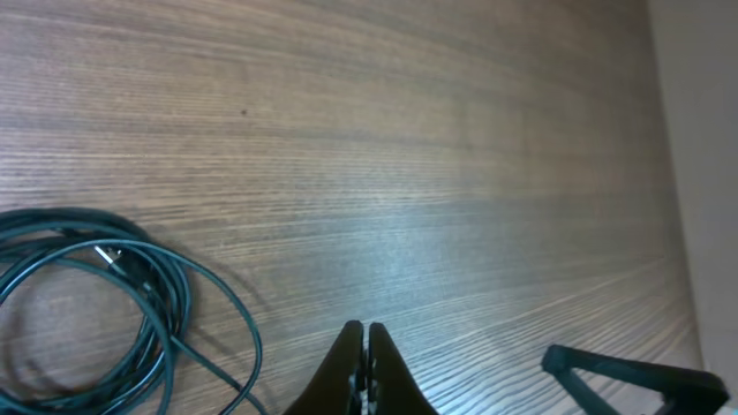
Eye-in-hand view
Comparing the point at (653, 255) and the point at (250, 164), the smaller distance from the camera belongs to the point at (250, 164).
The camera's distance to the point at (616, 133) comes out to 556 mm.
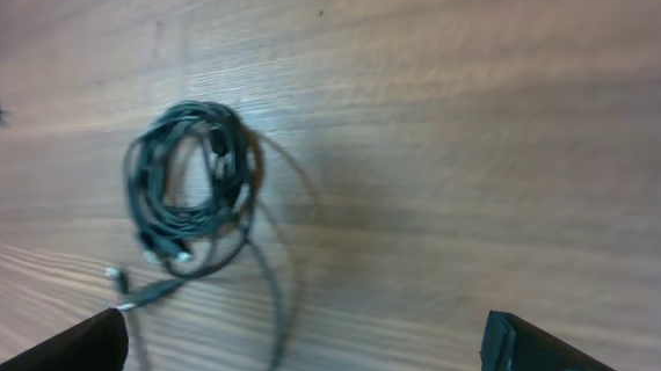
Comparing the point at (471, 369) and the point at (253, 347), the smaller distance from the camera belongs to the point at (471, 369).
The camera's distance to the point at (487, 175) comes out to 199 mm.
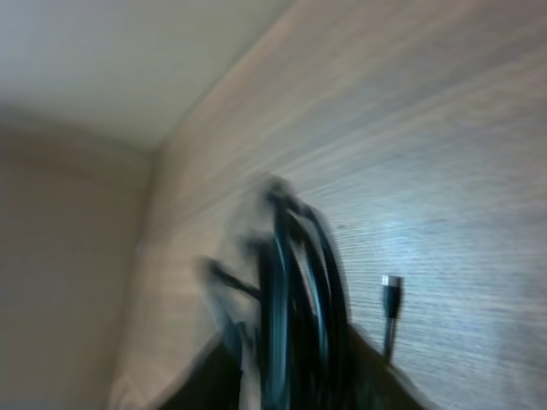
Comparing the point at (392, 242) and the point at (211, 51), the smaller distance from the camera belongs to the point at (392, 242).
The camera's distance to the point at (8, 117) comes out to 882 mm.
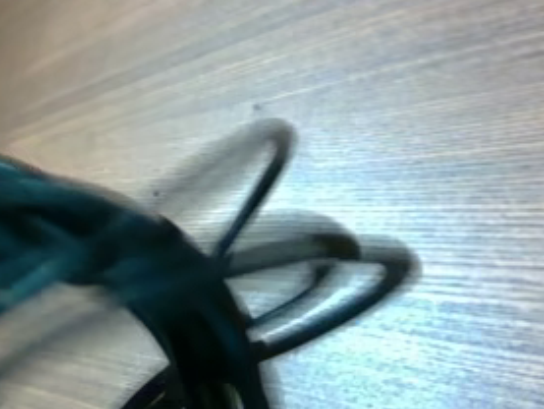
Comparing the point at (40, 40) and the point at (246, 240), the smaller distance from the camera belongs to the point at (246, 240).
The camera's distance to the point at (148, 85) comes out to 442 mm.
